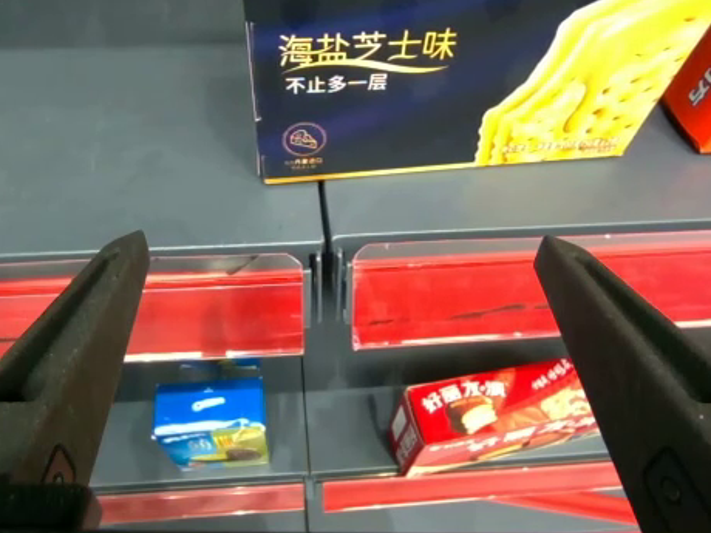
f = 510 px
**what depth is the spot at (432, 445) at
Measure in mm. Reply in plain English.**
Estimated at 439 mm.

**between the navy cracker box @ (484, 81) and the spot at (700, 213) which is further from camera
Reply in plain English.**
The farther one is the spot at (700, 213).

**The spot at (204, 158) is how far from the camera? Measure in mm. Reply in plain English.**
It's about 215 mm away.

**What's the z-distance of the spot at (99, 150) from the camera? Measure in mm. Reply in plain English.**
Somewhere near 215 mm.

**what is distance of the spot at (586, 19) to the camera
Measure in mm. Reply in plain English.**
Around 171 mm.

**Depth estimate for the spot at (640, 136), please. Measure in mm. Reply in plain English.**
Approximately 238 mm.

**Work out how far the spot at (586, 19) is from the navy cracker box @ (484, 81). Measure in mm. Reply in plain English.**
Somewhere around 36 mm.

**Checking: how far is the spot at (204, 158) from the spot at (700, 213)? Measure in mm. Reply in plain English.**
Just about 206 mm.

